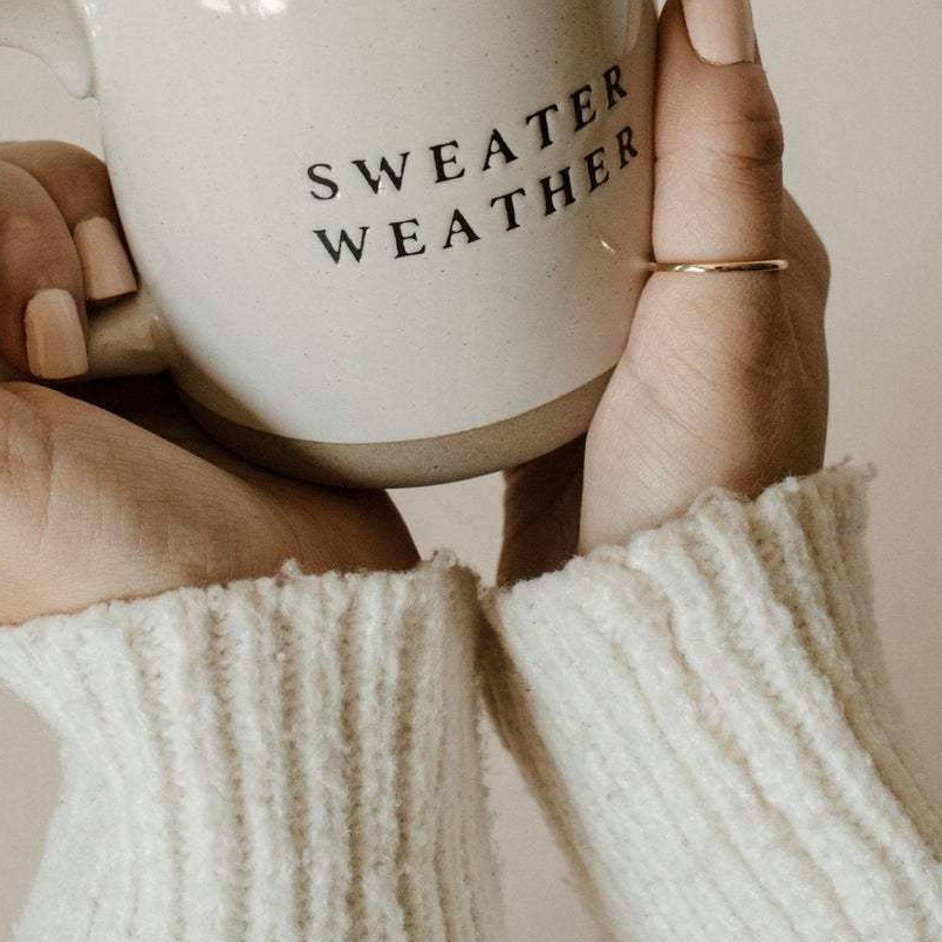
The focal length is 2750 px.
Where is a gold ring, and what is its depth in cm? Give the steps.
Position in the image: (717, 264)
Opposite edges: (648, 264), (789, 264)
Apparent size = 789 - 648 = 141 px
Real size: about 2.1 cm
Distance from the camera = focal length * real size / apparent size = 2750 * 2.1 / 141 = 41.0 cm
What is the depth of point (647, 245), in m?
0.41
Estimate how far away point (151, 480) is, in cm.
41.1
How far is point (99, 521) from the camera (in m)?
0.40
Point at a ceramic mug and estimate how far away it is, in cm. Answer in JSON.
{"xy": [332, 91], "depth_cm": 36.9}
